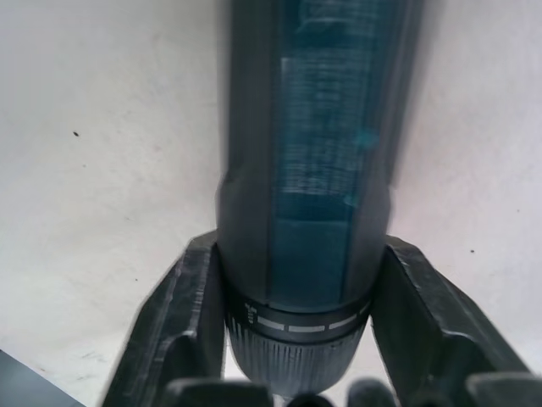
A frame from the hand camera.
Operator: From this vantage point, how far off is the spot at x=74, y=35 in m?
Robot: 0.077
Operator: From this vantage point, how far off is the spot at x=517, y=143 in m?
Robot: 0.085
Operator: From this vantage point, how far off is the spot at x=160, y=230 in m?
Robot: 0.103
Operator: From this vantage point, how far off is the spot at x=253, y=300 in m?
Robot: 0.072
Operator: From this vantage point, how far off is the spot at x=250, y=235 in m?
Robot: 0.067
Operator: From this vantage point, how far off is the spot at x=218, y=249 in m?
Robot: 0.082
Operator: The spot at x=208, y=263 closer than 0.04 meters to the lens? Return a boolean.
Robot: false
